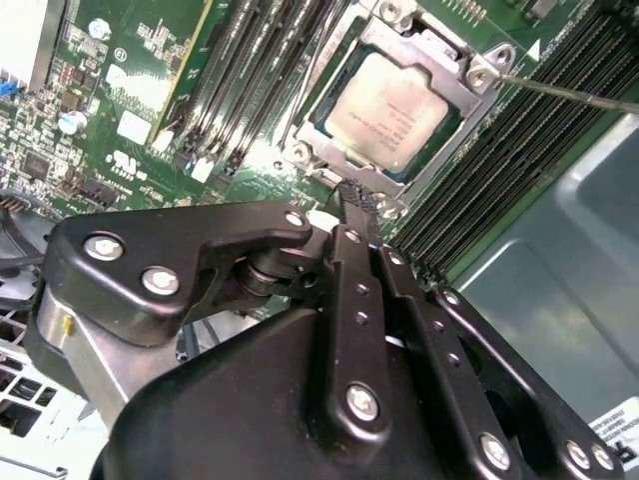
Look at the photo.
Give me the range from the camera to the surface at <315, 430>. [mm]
Approximately 61 mm
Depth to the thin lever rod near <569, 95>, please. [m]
Approximately 0.127 m
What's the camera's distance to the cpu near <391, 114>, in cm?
Approximately 17.1 cm
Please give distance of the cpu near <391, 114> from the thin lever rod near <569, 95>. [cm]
Approximately 6.7 cm
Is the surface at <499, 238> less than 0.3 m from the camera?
Yes
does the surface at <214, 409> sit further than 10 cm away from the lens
No
